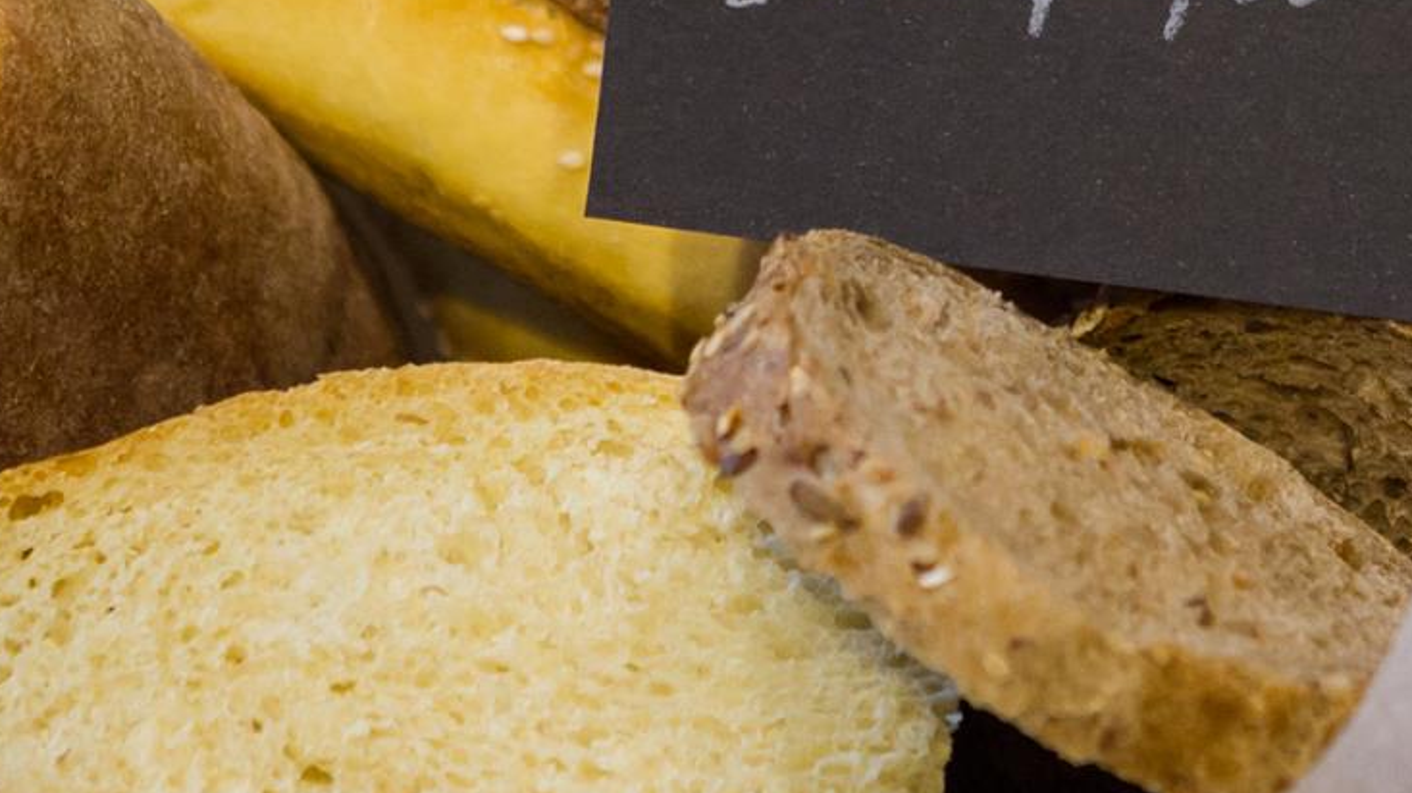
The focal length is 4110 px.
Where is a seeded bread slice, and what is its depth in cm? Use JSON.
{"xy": [1046, 522], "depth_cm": 53.0}
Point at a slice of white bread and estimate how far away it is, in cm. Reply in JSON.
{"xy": [413, 695], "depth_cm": 55.8}
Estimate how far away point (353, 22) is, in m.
0.66
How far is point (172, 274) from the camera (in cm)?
62.3
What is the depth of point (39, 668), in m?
0.57
